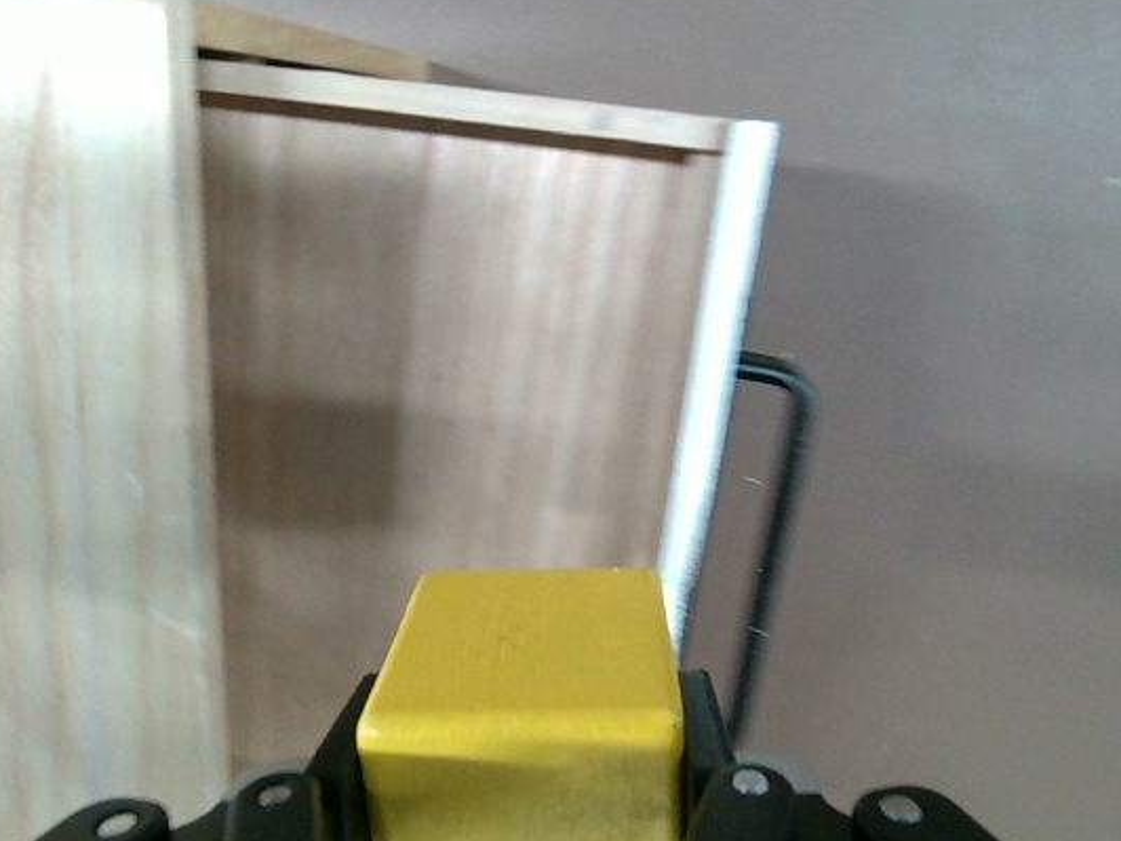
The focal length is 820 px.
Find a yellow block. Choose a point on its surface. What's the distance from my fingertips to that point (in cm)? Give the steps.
Where the fingertips would meet: at (535, 709), depth ≈ 16.4 cm
Yellow block: at (521, 730), depth ≈ 12.0 cm
Forward = object depth - fingertip depth = 12.0 - 16.4 = -4.4 cm
Right of the fingertips ≈ 0.1 cm
Down from the fingertips ≈ -1.3 cm
Total distance = √(forward² + right² + down²) = √((-4.4)² + 0.1² + (-1.3)²) = 4.6 cm
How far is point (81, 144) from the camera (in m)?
0.217
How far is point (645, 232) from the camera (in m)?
0.278
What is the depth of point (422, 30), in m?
0.395
